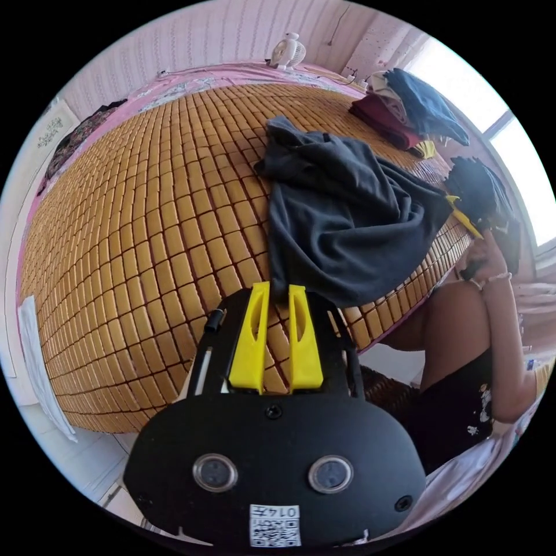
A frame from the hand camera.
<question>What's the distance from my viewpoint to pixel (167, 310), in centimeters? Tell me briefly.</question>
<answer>The distance from the camera to pixel (167, 310) is 17.7 centimeters.</answer>
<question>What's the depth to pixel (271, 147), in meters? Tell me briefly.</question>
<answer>In this image, the depth of pixel (271, 147) is roughly 0.215 meters.</answer>
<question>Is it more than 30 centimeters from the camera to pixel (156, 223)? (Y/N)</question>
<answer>N.</answer>
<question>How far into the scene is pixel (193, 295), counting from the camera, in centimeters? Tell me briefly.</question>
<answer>Pixel (193, 295) has a depth from the camera of 18.5 centimeters.</answer>
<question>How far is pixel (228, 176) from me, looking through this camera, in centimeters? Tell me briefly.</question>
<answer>Pixel (228, 176) sits 22.3 centimeters from the camera.</answer>
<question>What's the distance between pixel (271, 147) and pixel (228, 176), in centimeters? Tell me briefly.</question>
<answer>The 3D distance between pixel (271, 147) and pixel (228, 176) comes to 8.7 centimeters.</answer>
